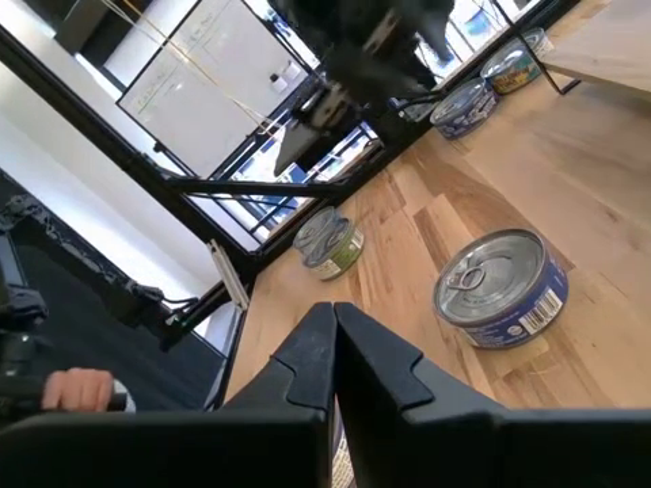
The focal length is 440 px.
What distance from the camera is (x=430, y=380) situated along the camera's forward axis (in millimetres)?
68

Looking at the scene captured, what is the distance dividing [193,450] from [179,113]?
11.364 feet

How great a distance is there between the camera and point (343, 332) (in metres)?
0.088

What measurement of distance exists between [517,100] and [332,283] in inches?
12.70

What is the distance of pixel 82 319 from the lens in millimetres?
1252

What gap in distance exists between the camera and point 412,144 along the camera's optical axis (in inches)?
28.41

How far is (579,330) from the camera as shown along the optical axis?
10.84 inches

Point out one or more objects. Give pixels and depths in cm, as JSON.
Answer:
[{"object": "blue-labelled tin", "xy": [502, 293], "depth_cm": 29.4}]

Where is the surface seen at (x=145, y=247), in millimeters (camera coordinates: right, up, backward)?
(-1098, -21, -2621)

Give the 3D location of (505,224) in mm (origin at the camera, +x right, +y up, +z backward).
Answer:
(158, 17, -400)

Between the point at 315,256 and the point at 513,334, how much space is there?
32.5 cm

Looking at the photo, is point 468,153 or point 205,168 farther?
point 205,168

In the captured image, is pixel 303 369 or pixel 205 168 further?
pixel 205 168

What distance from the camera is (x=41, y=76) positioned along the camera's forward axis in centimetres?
65.9

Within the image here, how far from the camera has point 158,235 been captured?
107.28 inches

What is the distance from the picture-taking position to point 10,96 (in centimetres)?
207.0

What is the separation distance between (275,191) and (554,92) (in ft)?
1.420
